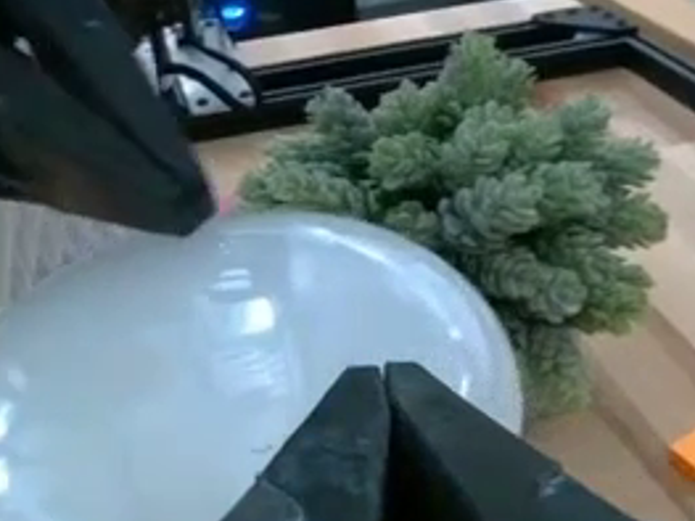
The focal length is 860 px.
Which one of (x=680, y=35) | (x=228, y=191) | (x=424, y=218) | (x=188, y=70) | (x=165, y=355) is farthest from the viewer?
(x=680, y=35)

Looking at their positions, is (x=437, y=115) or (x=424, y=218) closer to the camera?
(x=424, y=218)

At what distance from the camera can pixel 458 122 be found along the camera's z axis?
300 millimetres

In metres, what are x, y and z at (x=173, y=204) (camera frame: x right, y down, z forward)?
(-0.030, -0.009, 0.145)

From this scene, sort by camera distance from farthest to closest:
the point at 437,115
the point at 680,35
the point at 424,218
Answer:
the point at 680,35, the point at 437,115, the point at 424,218

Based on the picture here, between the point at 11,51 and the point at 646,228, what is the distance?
9.09 inches

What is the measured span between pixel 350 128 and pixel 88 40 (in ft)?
0.531

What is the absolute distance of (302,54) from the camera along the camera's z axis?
714 millimetres

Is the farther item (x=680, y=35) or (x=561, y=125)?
(x=680, y=35)

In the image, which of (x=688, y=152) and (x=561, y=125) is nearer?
(x=561, y=125)

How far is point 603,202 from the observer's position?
11.44 inches

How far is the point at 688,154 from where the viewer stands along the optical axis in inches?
20.91

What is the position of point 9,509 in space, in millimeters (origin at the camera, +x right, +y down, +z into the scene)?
(-55, 41, 138)

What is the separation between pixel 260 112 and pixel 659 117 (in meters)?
0.264

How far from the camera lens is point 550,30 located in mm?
655

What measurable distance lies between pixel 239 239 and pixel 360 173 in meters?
0.147

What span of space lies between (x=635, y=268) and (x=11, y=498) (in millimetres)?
223

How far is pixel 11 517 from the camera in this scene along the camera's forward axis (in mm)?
136

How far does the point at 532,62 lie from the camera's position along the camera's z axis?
62.1 cm

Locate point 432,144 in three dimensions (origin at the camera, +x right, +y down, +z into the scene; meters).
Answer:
(0.028, -0.040, 0.295)

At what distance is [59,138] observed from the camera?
0.146 m

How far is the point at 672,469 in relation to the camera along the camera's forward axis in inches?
13.00

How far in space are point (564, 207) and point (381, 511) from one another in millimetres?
217
